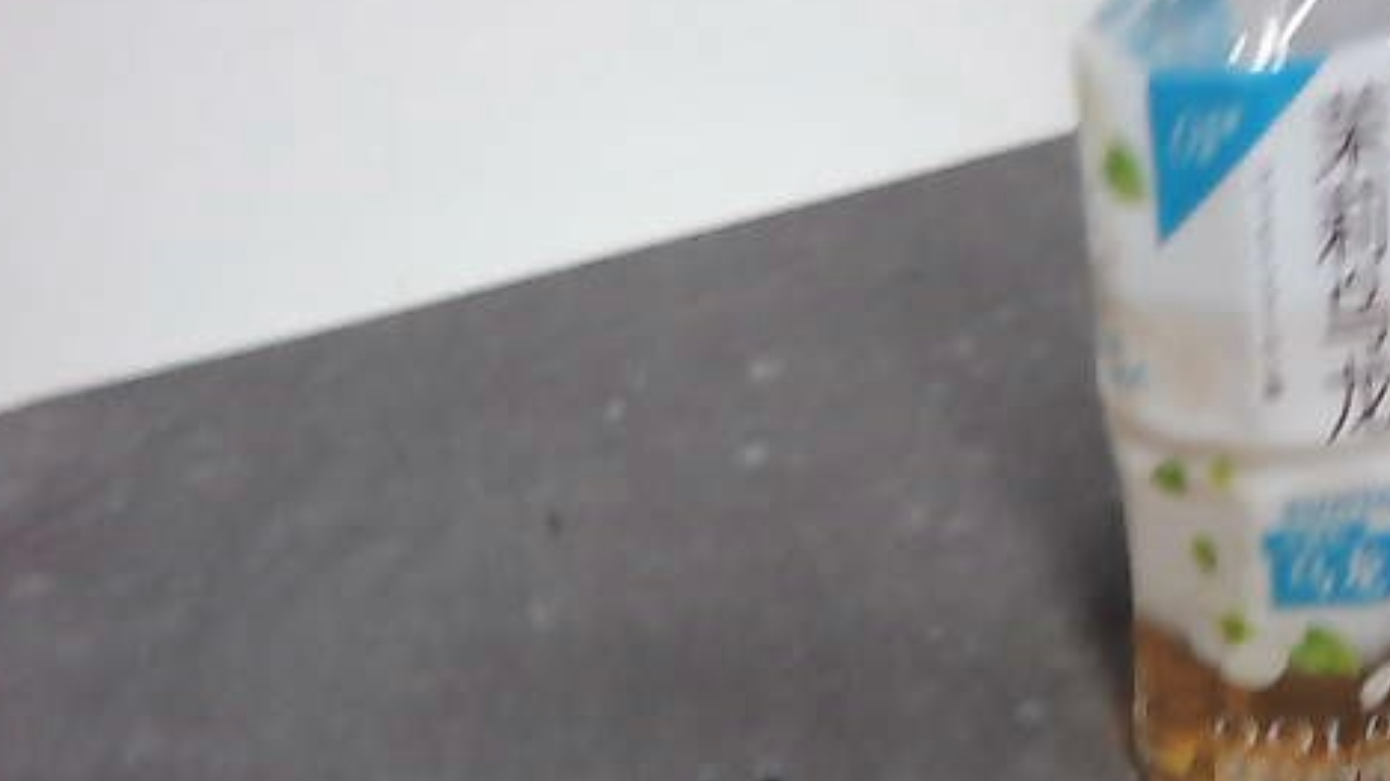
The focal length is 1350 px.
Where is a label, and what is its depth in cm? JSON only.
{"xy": [1278, 218], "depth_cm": 20.7}
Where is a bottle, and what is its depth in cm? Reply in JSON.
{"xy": [1278, 69], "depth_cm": 19.7}
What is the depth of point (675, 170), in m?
0.69
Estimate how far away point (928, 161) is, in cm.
69.9
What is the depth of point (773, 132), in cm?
68.2
